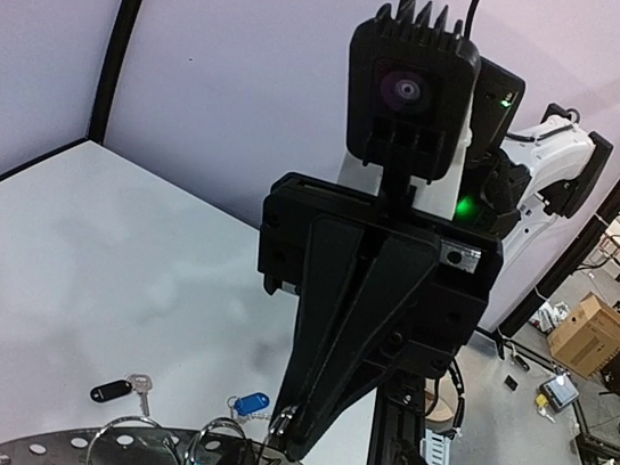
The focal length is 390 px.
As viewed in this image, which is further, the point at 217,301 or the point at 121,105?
the point at 121,105

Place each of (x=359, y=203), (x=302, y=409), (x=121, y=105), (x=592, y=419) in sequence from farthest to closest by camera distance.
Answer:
1. (x=592, y=419)
2. (x=121, y=105)
3. (x=359, y=203)
4. (x=302, y=409)

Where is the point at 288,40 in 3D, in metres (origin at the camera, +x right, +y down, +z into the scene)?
(-0.036, -0.332, 0.622)

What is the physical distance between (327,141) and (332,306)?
1.968 ft

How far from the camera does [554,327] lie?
2.754 meters

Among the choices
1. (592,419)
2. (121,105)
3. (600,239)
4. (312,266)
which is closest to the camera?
(312,266)

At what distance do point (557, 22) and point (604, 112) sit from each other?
0.182 m

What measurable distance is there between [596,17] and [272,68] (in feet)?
1.917

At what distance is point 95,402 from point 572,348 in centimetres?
318.0

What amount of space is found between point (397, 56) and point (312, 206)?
0.068m

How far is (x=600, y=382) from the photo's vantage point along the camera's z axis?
8.337 feet

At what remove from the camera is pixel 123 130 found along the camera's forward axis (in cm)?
76.6

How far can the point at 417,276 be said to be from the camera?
127mm

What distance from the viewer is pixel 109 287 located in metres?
0.473

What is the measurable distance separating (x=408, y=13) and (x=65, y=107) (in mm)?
773

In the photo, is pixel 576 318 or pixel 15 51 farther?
pixel 576 318

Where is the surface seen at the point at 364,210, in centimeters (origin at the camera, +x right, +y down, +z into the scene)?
(2.1, -0.9, 15.0)

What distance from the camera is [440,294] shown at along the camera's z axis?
0.151 metres

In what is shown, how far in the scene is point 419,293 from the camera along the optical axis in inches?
5.06

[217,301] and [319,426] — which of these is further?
[217,301]

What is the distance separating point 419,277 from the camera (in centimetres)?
12.7

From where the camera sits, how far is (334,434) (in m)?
0.445

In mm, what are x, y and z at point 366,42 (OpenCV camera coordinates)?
(15, -52, 98)
